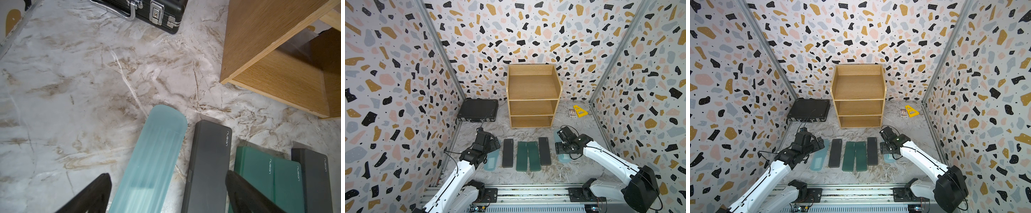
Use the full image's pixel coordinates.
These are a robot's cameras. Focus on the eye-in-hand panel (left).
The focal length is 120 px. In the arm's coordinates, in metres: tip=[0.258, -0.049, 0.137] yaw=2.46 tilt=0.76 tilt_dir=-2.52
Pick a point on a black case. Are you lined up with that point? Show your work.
Black case: at (206, 165)
Going straight down, the gripper lands at: (152, 160)
Gap right in the image ≈ 0.093 m
Gap up in the image ≈ -0.010 m
Image right, in the arm's axes = (cos(yaw), sin(yaw)) = (cos(2.46), sin(2.46)) = (-0.777, 0.630)
Image up, in the arm's axes = (-sin(yaw), cos(yaw)) = (-0.630, -0.777)
Move = gap right × image right + gap up × image up = 0.093 × (-0.777, 0.630) + (-0.010) × (-0.630, -0.777) = (-0.066, 0.066) m
Target = tip + move = (0.258, -0.049) + (-0.066, 0.066) = (0.192, 0.017) m
Distance to move = √((-0.066)² + 0.066²) = 0.093 m
Lined up (within 0.02 m)? 0.093 ≥ 0.02, so no
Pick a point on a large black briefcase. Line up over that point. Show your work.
Large black briefcase: at (156, 11)
Going straight down, the gripper lands at: (152, 160)
Gap right in the image ≈ -0.004 m
Gap up in the image ≈ 0.259 m
Image right, in the arm's axes = (cos(yaw), sin(yaw)) = (cos(2.46), sin(2.46)) = (-0.777, 0.630)
Image up, in the arm's axes = (-sin(yaw), cos(yaw)) = (-0.630, -0.777)
Move = gap right × image right + gap up × image up = -0.004 × (-0.777, 0.630) + 0.259 × (-0.630, -0.777) = (-0.160, -0.204) m
Target = tip + move = (0.258, -0.049) + (-0.160, -0.204) = (0.098, -0.253) m
Distance to move = √((-0.160)² + (-0.204)²) = 0.259 m
Lined up before moving (within 0.02 m)? 0.259 ≥ 0.02, so no
